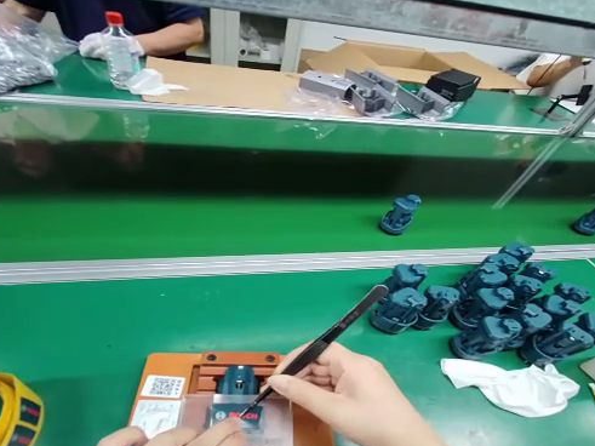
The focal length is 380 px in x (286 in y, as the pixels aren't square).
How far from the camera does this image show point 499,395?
0.386 m

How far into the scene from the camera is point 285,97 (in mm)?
1088

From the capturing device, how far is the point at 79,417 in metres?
0.329

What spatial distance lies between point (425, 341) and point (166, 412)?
1.031 ft

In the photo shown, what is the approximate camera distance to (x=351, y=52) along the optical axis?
5.977 feet

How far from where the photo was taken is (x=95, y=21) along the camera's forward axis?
3.621ft

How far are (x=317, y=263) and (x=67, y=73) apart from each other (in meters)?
1.134

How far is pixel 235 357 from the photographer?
344 millimetres

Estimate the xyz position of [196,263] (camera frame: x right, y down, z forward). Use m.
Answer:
(-0.149, 0.082, 0.566)

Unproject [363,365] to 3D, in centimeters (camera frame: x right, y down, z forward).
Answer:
(4.9, 13.8, 26.2)

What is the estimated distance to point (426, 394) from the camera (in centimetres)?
38.8

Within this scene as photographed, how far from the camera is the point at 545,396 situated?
1.230 feet

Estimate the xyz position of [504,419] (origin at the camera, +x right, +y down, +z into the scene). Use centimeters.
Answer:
(22.5, 28.0, 37.0)

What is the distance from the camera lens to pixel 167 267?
53.9 cm
